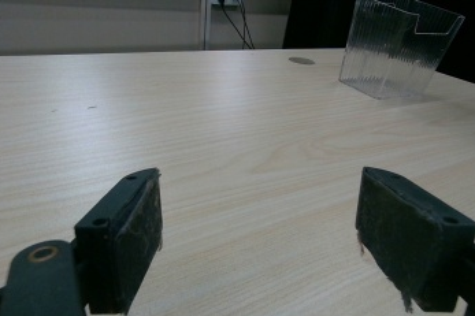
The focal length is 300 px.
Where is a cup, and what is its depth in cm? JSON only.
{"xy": [399, 45], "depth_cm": 36.7}
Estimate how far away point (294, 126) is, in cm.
30.5
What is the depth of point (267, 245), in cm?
16.9
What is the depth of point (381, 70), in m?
0.40
